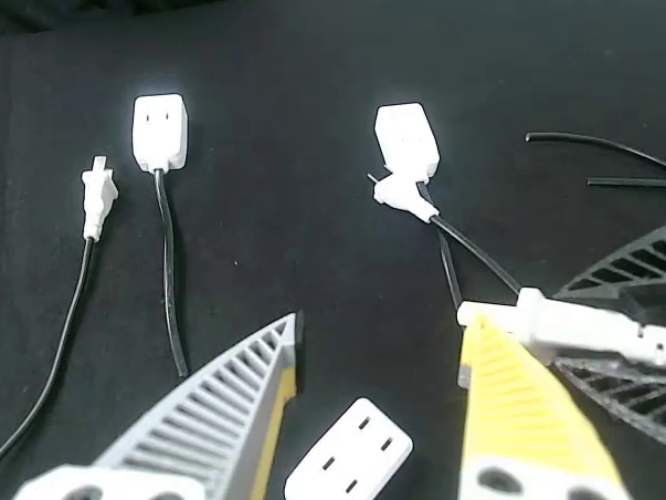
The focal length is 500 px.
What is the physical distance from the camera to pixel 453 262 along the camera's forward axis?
0.282m

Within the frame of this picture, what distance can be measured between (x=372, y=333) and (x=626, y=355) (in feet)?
0.484

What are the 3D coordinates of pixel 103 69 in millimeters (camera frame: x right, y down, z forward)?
(-166, -131, 360)

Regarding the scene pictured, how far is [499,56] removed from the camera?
38.2 cm

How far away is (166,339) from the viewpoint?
251mm

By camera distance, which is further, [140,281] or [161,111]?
[161,111]

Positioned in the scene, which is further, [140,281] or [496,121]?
[496,121]

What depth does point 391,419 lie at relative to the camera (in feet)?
0.767

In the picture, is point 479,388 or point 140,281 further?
point 140,281

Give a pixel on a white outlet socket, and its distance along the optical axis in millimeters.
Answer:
(348, 454), 206 millimeters

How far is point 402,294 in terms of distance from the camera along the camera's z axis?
0.882 ft

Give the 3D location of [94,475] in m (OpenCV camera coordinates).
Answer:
(-0.035, 0.033, 0.074)

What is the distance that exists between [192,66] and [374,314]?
232mm

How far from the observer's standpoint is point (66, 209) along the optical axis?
29.1cm

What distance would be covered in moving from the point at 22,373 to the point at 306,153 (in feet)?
0.643

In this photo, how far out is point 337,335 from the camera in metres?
0.255

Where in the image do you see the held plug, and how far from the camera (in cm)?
(558, 323), 12.4 cm

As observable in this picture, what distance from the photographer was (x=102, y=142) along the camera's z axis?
0.321m
